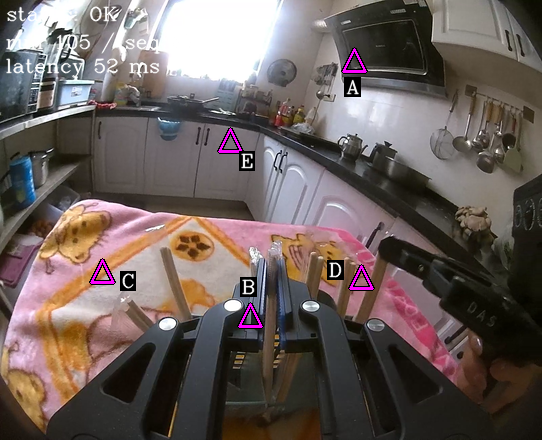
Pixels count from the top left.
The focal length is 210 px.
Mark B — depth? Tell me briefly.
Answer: 7.6 centimeters, roughly.
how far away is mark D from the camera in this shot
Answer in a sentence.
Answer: That's 44.7 centimeters.
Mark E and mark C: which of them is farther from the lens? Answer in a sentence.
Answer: Mark E is the more distant one.
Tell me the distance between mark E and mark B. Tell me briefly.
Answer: Roughly 150.4 centimeters in a straight line.
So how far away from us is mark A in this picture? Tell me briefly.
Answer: 112.3 centimeters.
